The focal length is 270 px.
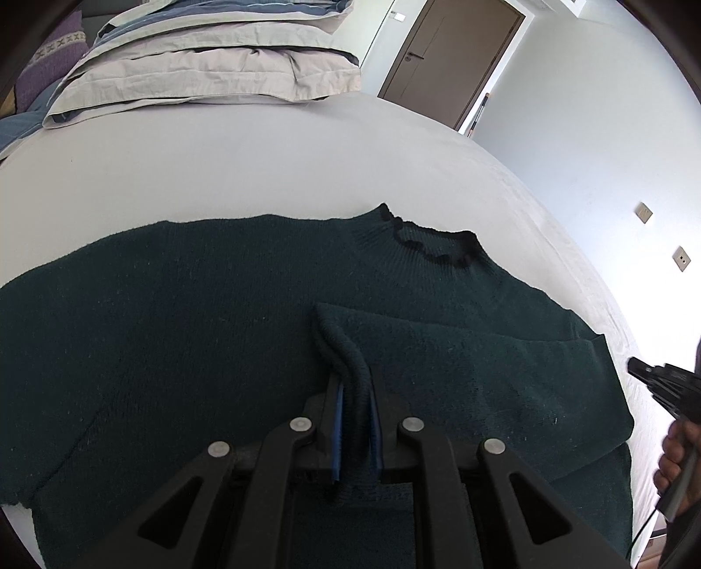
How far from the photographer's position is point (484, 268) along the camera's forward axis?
23.3 cm

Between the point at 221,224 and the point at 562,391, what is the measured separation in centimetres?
29.2

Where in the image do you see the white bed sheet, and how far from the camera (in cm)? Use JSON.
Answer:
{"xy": [219, 166], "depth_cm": 20.6}

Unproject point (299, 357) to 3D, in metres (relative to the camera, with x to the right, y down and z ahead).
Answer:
(-0.023, 0.025, 0.120)

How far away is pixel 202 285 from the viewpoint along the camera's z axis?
0.395 feet

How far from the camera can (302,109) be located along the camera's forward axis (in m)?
0.406

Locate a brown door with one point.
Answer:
(451, 57)

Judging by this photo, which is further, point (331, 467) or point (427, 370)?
point (427, 370)

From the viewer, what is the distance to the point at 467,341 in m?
0.159

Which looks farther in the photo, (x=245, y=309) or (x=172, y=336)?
(x=245, y=309)

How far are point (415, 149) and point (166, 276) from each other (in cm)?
48.4

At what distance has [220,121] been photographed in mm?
280

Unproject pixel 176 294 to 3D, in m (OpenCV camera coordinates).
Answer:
(-0.085, -0.004, 0.111)

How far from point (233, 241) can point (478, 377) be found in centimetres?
16.6

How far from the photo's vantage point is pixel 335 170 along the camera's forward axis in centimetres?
26.5

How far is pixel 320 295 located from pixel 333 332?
0.030 metres

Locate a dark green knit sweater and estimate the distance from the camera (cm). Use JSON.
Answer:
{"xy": [175, 328], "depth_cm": 10.3}

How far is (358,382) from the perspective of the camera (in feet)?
0.347

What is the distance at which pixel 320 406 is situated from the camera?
0.088 metres
